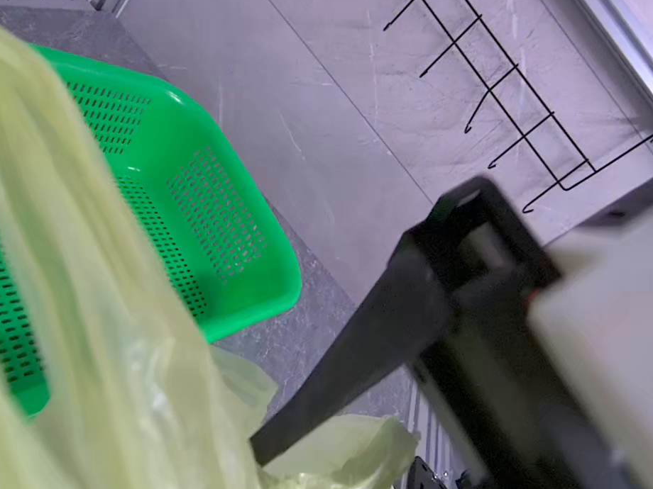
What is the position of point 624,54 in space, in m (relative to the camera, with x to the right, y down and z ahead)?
(0.353, -0.210, 0.611)

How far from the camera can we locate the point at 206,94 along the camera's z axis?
77.6 centimetres

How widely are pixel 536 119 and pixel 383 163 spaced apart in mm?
213

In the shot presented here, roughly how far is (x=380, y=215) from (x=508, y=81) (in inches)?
9.80

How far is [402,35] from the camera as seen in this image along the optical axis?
68.7 cm

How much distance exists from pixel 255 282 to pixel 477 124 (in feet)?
1.314

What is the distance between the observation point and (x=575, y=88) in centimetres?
65.8

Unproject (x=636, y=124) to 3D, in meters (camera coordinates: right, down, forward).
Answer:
(0.396, -0.143, 0.658)

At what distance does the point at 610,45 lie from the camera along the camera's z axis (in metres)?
0.622

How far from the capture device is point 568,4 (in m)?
0.628

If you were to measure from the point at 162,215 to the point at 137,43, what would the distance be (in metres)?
0.341

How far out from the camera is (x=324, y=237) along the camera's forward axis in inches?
32.07

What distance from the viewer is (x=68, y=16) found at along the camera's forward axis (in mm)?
630

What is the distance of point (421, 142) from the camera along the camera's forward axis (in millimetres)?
730

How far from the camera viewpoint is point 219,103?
0.778m

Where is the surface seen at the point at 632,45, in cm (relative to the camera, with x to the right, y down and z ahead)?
(36.0, -22.0, 60.9)
